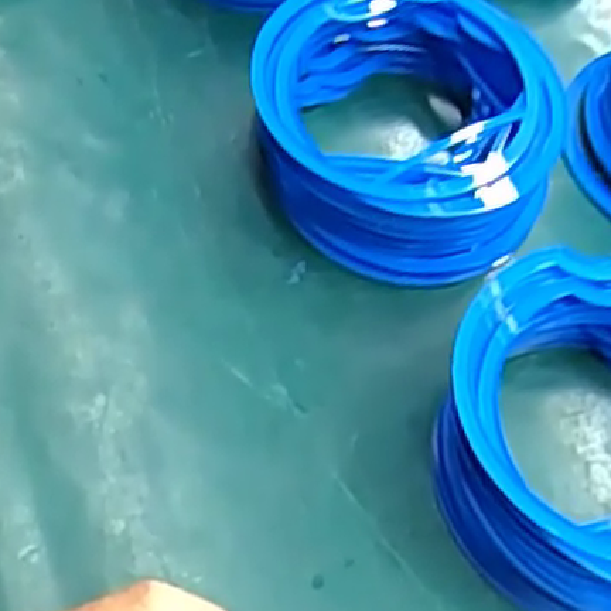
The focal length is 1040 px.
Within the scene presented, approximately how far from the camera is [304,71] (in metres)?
0.376

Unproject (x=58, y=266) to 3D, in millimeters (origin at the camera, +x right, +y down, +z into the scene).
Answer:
(-82, -13, 337)

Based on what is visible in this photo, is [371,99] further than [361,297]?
Yes

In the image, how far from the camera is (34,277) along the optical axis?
1.096ft

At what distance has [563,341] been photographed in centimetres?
34.7

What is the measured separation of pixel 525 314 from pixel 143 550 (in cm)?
13.5

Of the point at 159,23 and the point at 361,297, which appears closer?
the point at 361,297

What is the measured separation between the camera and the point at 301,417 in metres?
0.329

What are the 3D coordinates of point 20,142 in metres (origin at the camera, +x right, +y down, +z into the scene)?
(-0.101, -0.058, 0.358)

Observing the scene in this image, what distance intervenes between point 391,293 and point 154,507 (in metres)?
0.109

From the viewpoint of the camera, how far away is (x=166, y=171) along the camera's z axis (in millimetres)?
360

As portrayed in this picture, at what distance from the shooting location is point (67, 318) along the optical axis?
1.082 feet

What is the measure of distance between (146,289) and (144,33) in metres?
0.109

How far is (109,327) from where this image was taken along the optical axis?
0.331 metres

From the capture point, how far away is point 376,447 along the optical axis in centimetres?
32.9

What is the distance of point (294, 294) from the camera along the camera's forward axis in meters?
0.349

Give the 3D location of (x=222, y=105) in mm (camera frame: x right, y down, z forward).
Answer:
(-30, -73, 376)

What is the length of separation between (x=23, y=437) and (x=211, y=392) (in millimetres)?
60

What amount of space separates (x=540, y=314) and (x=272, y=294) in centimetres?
8.4

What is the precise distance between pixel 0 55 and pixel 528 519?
0.778 feet
